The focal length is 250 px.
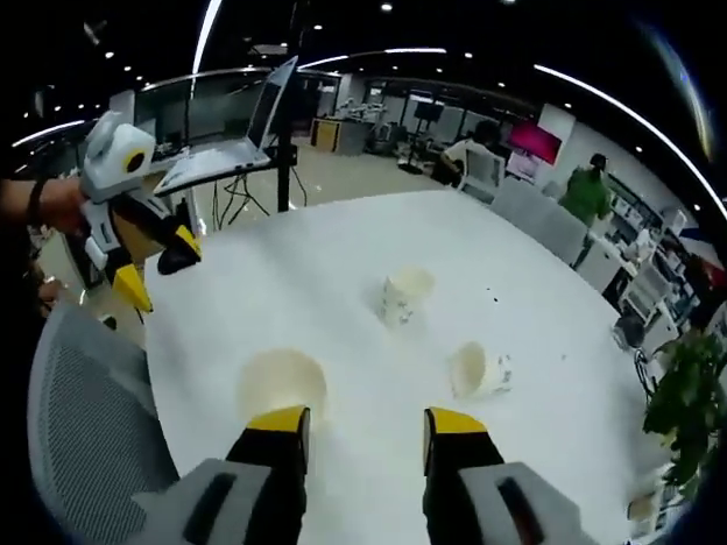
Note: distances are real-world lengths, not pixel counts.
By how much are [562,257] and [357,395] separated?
3.133 feet

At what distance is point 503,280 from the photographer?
0.54 metres

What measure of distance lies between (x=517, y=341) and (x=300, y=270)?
0.43 m

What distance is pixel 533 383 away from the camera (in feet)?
1.00

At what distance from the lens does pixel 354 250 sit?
0.51 meters

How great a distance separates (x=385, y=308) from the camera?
35.6 centimetres

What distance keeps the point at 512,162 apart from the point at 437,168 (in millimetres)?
1768

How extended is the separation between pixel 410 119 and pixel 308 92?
2489 mm

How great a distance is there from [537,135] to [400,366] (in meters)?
2.76

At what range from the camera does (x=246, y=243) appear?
1.560ft

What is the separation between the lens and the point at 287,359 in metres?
0.19

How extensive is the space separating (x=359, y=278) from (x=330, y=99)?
19.806 ft

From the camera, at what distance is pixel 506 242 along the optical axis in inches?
28.61

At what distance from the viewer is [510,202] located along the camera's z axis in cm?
89.2

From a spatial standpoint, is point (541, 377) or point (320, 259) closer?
point (541, 377)

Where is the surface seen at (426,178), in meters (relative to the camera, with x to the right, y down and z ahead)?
(1.101, -1.656, 3.962)

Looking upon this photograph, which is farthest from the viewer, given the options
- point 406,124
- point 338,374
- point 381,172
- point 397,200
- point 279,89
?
point 406,124

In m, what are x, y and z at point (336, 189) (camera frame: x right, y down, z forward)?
(-0.322, -0.988, 2.762)

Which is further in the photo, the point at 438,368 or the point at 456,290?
the point at 456,290

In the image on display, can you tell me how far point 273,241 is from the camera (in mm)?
496

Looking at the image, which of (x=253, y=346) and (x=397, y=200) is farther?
(x=397, y=200)

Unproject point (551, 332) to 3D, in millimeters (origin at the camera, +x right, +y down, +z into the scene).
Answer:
(420, 125, 414)

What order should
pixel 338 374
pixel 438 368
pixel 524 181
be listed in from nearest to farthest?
pixel 338 374 → pixel 438 368 → pixel 524 181
